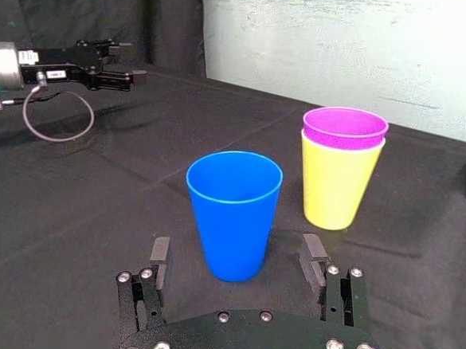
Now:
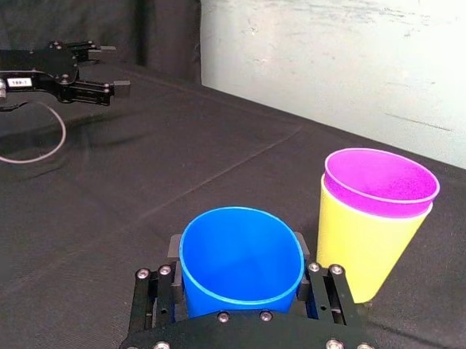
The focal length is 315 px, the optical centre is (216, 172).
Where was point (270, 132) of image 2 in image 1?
[269, 113]
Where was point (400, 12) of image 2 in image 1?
[386, 2]
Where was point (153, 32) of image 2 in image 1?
[160, 32]
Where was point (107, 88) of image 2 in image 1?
[127, 77]
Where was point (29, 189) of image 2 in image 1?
[66, 163]
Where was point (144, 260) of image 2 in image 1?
[165, 208]
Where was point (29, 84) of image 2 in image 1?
[64, 75]
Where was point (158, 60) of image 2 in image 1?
[166, 58]
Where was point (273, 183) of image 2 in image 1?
[271, 151]
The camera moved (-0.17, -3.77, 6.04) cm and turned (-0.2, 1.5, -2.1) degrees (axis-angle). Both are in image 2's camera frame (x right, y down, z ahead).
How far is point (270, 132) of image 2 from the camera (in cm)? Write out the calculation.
In image 1: (269, 113)
Lens distortion: small
Without the rotation = (269, 113) rotated by (0.2, -1.5, 2.1) degrees = (263, 114)
Parallax in y = 114 - 132 = -18 px
Pixels from centre = 114 - 172 = -58 px
Depth = (focal length * move down - pixels from centre * move ahead) / parallax = (315 * (-3.77) - (-58) * 6.04) / (-18) = (-1187.55 - (-350.32)) / (-18) = -837.23 / (-18) = 46.5 cm
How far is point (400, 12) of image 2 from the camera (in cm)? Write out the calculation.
In image 1: (386, 2)
Lens distortion: small
Without the rotation = (386, 2) rotated by (0.2, -1.5, 2.1) degrees = (382, 9)
Parallax in x = 382 - 400 = -18 px
Pixels from centre = 382 - 216 = 166 px
Depth = (focal length * move right - pixels from centre * move ahead) / parallax = (315 * (-0.17) - 166 * 6.04) / (-18) = (-53.55 - 1002.64) / (-18) = -1056.19 / (-18) = 58.7 cm
